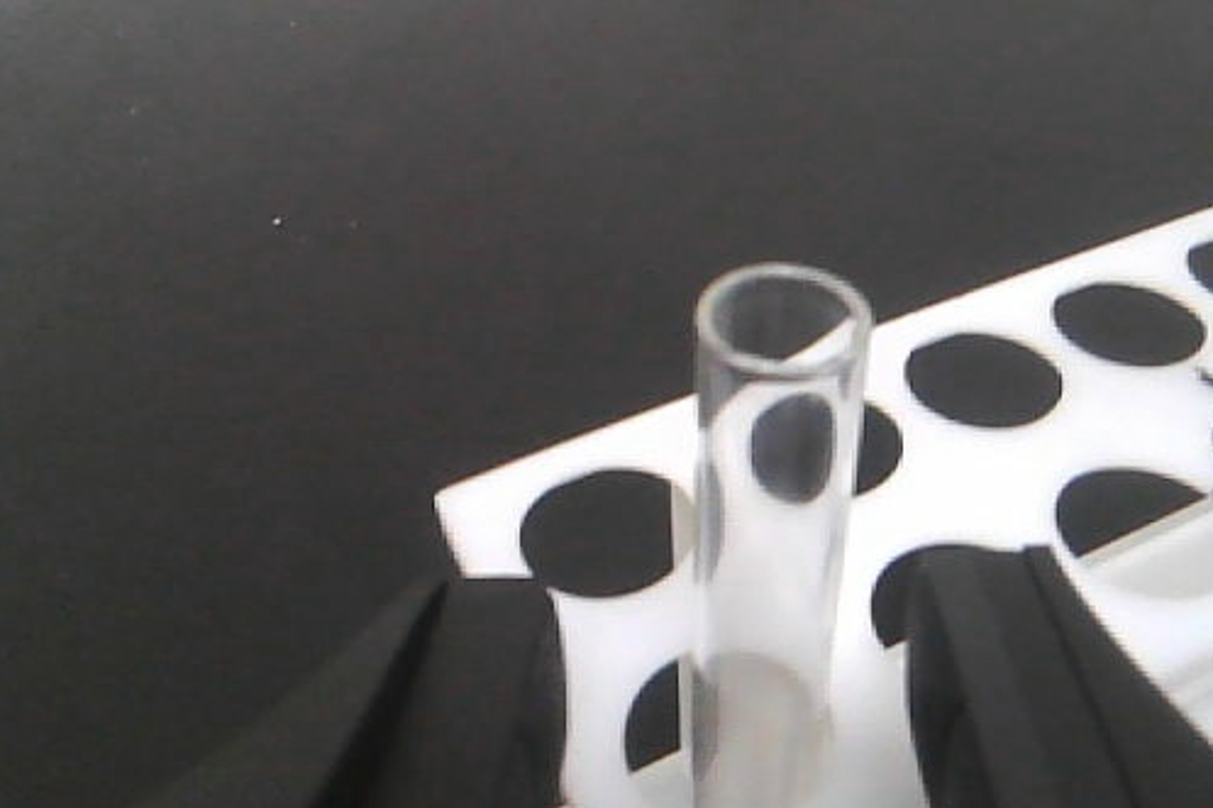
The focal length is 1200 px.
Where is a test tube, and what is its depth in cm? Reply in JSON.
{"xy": [784, 330], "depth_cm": 11.0}
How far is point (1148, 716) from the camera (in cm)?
8.7
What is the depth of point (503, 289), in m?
0.359
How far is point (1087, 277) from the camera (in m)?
0.198
